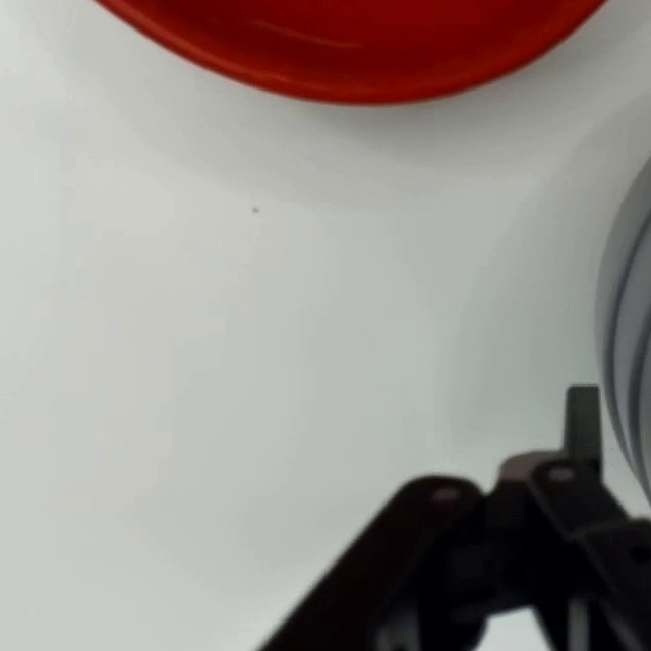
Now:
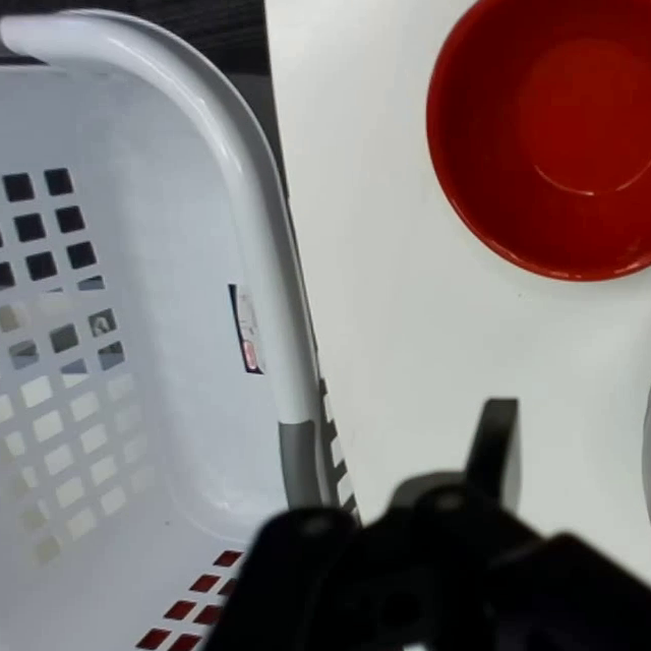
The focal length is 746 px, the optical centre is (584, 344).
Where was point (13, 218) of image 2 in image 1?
out of view
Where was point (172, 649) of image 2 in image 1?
out of view
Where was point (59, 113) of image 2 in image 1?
out of view
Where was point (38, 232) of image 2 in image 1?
out of view
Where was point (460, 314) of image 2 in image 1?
[122, 279]
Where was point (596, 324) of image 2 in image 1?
[431, 246]
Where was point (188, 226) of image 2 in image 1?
out of view
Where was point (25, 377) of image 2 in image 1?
out of view
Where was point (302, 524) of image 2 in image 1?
on the gripper
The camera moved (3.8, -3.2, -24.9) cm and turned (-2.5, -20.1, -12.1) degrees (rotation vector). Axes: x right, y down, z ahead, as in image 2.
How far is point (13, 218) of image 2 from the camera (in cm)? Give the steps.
In image 1: out of view, so can't triangulate
Depth ≈ 77.6 cm
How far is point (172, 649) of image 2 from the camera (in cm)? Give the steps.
In image 1: out of view, so can't triangulate
Depth ≈ 85.9 cm
